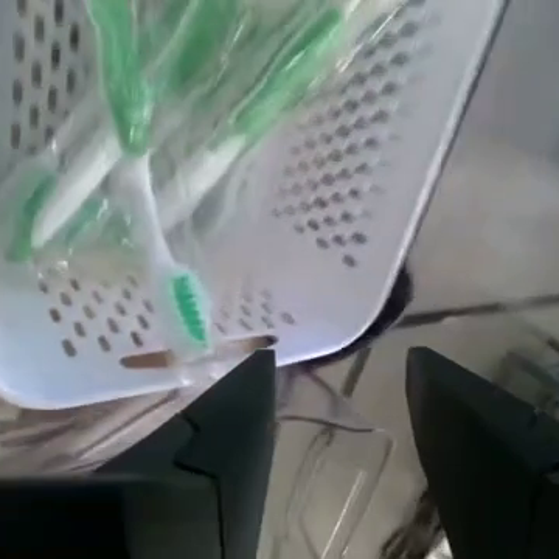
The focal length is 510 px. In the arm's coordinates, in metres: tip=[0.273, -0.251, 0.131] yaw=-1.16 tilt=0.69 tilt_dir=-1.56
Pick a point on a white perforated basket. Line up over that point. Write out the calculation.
White perforated basket: at (416, 142)
Where the gripper would land: (153, 195)
Gap right in the image: about 0.093 m
Gap up in the image: about 0.011 m
Image right, in the arm's axes = (cos(yaw), sin(yaw)) = (cos(-1.16), sin(-1.16)) = (0.399, -0.917)
Image up, in the arm's axes = (-sin(yaw), cos(yaw)) = (0.917, 0.399)
Move = gap right * image right + gap up * image up = 0.093 * (0.399, -0.917) + 0.011 * (0.917, 0.399) = (0.047, -0.081) m
Target = tip + move = (0.273, -0.251) + (0.047, -0.081) = (0.320, -0.332) m
Length of the move = sqrt(0.047^2 + (-0.081)^2) = 0.094 m
Already lined up (within 0.02 m)? 0.094 >= 0.02, so no
